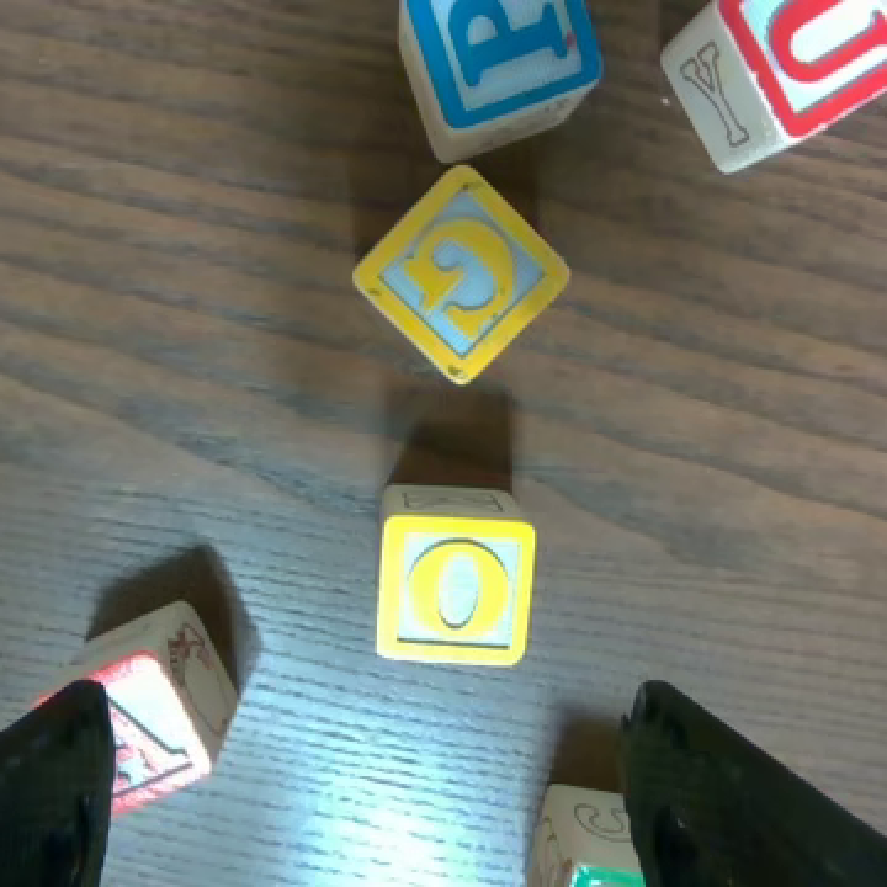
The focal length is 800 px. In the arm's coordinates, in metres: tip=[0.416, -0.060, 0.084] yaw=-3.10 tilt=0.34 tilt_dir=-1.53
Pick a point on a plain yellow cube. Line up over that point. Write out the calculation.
Plain yellow cube: pixel (457, 575)
Where the gripper would land: (357, 543)
Gap right in the image: about 0.020 m
Gap up in the image: about 0.001 m
Image right, in the arm's axes = (cos(yaw), sin(yaw)) = (cos(-3.10), sin(-3.10)) = (-0.999, -0.042)
Image up, in the arm's axes = (-sin(yaw), cos(yaw)) = (0.042, -0.999)
Move = gap right * image right + gap up * image up = 0.020 * (-0.999, -0.042) + 0.001 * (0.042, -0.999) = (-0.020, -0.002) m
Goal = tip + move = (0.416, -0.060) + (-0.020, -0.002) = (0.396, -0.062) m
Distance to move = sqrt((-0.020)^2 + (-0.002)^2) = 0.02010 m
Lined up already (within 0.02 m)? 0.02010 >= 0.02, so no
